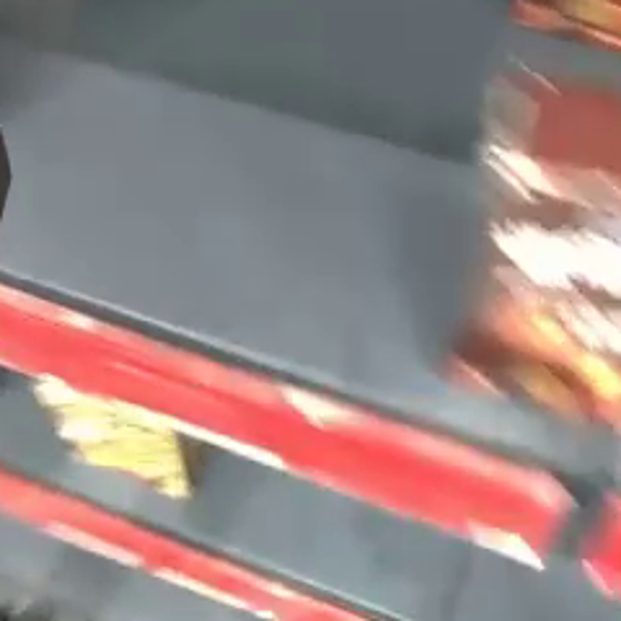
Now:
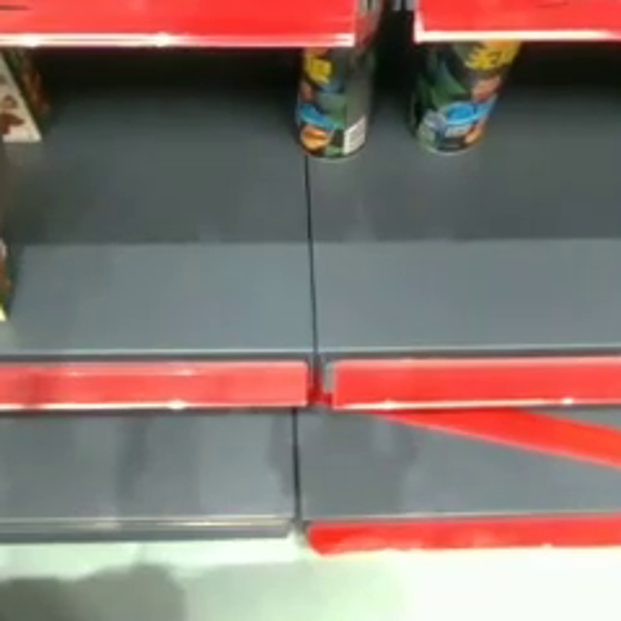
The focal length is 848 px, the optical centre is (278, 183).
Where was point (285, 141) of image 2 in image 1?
hidden
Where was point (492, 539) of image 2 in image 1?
out of view
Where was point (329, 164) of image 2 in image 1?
hidden
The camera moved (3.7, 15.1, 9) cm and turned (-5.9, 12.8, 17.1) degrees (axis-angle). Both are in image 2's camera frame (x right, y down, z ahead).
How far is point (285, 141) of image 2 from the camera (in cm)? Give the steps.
In image 1: hidden, so can't triangulate
Depth ≈ 66.2 cm
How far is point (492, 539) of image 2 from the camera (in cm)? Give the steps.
In image 1: out of view, so can't triangulate
Depth ≈ 90.9 cm
